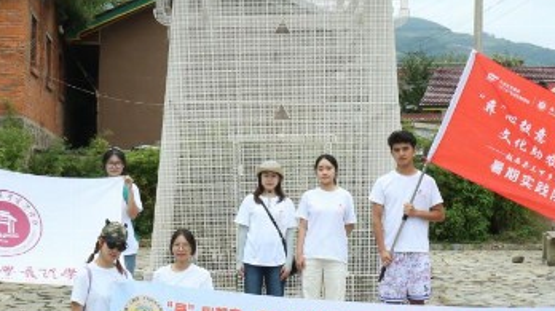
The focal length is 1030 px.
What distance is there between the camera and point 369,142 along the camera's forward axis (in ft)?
39.1

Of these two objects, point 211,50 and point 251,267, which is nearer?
point 251,267

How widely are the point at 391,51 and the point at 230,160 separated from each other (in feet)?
7.57

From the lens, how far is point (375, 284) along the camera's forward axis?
459 inches

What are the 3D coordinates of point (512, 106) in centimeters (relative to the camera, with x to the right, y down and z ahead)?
(169, -36, 753)

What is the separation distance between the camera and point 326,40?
39.8ft

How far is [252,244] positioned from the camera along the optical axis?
835 cm

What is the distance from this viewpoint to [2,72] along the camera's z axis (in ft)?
57.9

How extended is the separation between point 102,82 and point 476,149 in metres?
18.9

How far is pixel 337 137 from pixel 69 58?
1519 cm

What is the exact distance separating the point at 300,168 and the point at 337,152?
1.51ft

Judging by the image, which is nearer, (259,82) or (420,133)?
(259,82)

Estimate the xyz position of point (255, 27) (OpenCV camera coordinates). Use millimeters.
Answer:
(-255, -1505, 12116)

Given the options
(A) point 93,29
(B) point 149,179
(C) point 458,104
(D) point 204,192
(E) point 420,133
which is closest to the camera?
(C) point 458,104

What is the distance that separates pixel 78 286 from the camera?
702 cm

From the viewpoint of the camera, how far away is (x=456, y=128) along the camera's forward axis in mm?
7491

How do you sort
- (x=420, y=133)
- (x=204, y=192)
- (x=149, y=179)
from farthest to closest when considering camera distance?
(x=420, y=133), (x=149, y=179), (x=204, y=192)

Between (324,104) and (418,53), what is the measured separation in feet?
138

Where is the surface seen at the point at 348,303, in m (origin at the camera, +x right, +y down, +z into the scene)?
(0.48, 1.01, 7.09)

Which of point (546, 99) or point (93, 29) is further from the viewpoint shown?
point (93, 29)

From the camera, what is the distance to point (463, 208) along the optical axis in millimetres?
20306

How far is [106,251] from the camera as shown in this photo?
23.3 feet

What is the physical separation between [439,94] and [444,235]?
2144 cm
